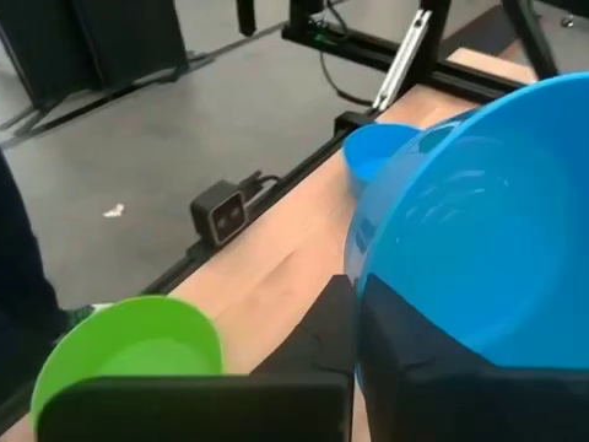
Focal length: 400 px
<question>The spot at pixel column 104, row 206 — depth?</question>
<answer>1610 millimetres</answer>
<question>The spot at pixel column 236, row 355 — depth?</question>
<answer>317 millimetres</answer>
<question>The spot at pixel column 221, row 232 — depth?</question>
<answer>383 millimetres</answer>
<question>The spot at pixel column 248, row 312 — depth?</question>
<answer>344 millimetres</answer>
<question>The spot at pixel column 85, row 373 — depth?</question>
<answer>290 millimetres</answer>
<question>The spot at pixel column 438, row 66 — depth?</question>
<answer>633 millimetres</answer>
